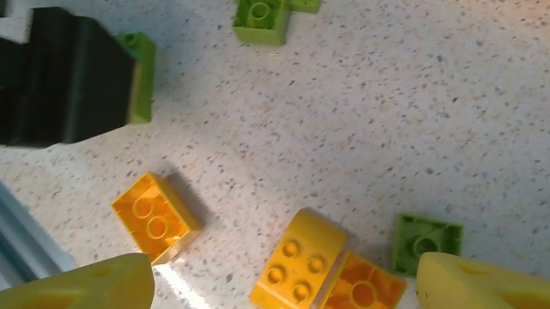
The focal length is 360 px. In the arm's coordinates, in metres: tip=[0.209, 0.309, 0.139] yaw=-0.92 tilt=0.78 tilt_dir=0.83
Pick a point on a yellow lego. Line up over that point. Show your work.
Yellow lego: pixel (290, 281)
Going straight down, the gripper lands at: (317, 260)
Offset right in the picture ≈ -0.014 m
Offset up in the picture ≈ -0.010 m
Picture right, in the arm's axes = (cos(yaw), sin(yaw)) = (cos(-0.92), sin(-0.92)) = (0.606, -0.796)
Picture up, in the arm's axes = (-sin(yaw), cos(yaw)) = (0.796, 0.606)
Move = offset right * picture right + offset up * picture up = -0.014 * (0.606, -0.796) + (-0.010) * (0.796, 0.606) = (-0.016, 0.005) m
Goal = tip + move = (0.209, 0.309) + (-0.016, 0.005) = (0.193, 0.314) m
Distance to move = sqrt((-0.016)^2 + 0.005^2) = 0.017 m
Already lined up (within 0.02 m)? 0.017 < 0.02, so yes
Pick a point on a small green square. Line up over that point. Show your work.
Small green square: pixel (420, 235)
Going straight down, the gripper lands at: (317, 260)
Offset right in the picture ≈ 0.055 m
Offset up in the picture ≈ 0.012 m
Picture right, in the arm's axes = (cos(yaw), sin(yaw)) = (cos(-0.92), sin(-0.92)) = (0.606, -0.796)
Picture up, in the arm's axes = (-sin(yaw), cos(yaw)) = (0.796, 0.606)
Move = offset right * picture right + offset up * picture up = 0.055 * (0.606, -0.796) + 0.012 * (0.796, 0.606) = (0.043, -0.037) m
Goal = tip + move = (0.209, 0.309) + (0.043, -0.037) = (0.252, 0.272) m
Distance to move = sqrt(0.043^2 + (-0.037)^2) = 0.057 m
Already lined up (within 0.02 m)? 0.057 >= 0.02, so no
